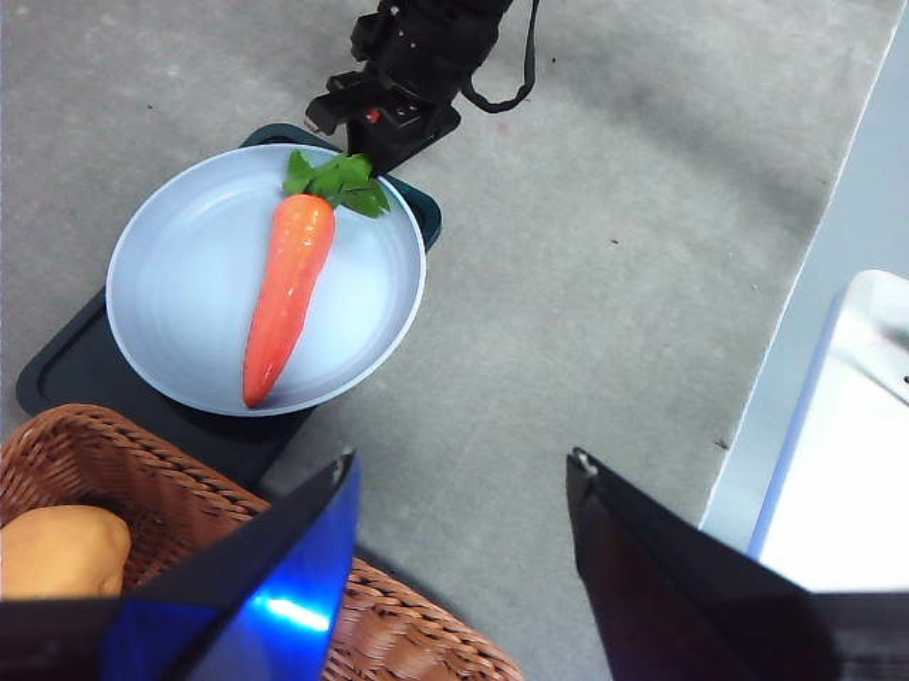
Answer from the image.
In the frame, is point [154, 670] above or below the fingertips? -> Below
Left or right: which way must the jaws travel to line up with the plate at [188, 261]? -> Left
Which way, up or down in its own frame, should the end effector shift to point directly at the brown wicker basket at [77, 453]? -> Down
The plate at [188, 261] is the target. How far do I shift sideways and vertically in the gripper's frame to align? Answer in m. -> 0.190 m left and 0.033 m down
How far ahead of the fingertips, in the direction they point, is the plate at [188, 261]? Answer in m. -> 0.321 m
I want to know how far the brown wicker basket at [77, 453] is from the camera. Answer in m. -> 0.347 m
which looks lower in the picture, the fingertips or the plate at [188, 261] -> The fingertips
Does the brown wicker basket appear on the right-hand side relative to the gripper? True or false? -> False
